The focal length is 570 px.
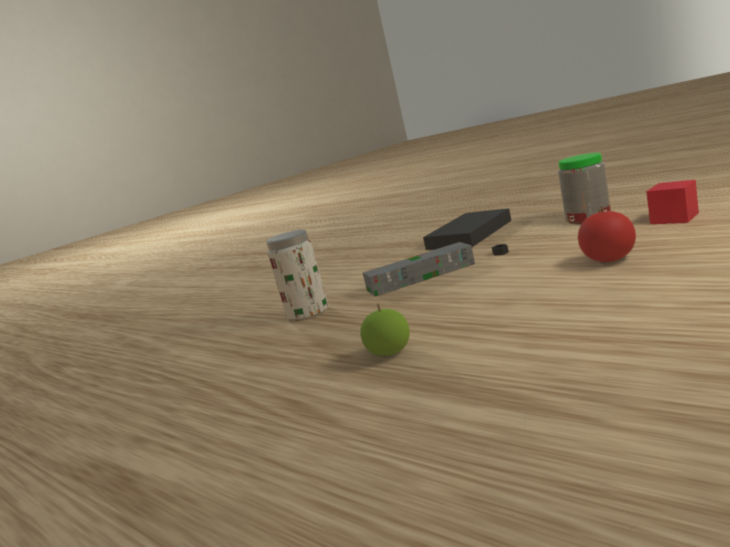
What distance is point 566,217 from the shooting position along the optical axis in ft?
3.611

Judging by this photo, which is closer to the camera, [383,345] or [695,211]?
[383,345]

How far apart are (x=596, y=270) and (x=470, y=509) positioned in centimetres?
51.5

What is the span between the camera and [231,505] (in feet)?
1.569

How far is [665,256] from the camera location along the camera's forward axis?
0.801m

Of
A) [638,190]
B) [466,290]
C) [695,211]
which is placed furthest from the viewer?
[638,190]

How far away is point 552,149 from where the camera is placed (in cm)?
231.2

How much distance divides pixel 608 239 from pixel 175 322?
31.16 inches

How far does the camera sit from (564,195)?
1083 millimetres

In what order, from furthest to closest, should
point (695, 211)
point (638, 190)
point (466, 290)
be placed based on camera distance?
point (638, 190) > point (695, 211) > point (466, 290)

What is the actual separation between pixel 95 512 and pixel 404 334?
1.202 feet

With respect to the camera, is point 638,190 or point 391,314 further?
point 638,190

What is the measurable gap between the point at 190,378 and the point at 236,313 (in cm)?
28.4

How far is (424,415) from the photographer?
543 millimetres

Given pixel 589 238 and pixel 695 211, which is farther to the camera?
pixel 695 211

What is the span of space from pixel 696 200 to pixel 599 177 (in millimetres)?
165

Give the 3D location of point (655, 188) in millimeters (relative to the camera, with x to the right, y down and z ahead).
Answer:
(490, -144, 957)

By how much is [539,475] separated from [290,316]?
569 mm

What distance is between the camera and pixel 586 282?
2.559 ft

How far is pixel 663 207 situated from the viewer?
0.942 meters

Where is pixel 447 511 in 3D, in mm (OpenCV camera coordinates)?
(59, 171, 407)

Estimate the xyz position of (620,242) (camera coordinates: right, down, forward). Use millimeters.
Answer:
(360, -44, 798)

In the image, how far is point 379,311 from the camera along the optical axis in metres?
0.694
